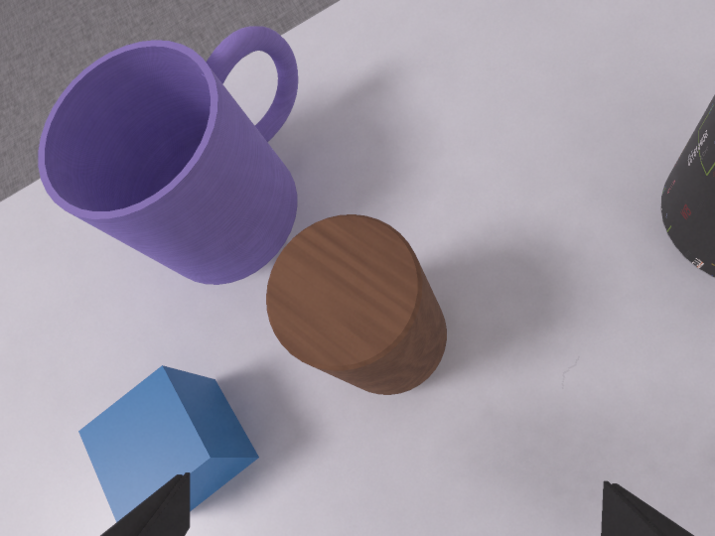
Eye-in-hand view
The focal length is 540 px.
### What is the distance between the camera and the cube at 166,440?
That's 8.1 inches.

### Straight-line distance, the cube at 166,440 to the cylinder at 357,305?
Around 3.8 inches.

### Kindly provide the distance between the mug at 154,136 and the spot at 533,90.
About 7.3 inches, straight-line.

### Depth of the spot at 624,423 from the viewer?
Approximately 8.1 inches.

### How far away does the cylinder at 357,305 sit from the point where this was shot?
That's 6.6 inches.

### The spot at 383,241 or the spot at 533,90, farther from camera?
My answer is the spot at 533,90.

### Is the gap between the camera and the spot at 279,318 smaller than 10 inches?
yes

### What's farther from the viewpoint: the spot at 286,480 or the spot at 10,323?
The spot at 10,323 is the farther one.

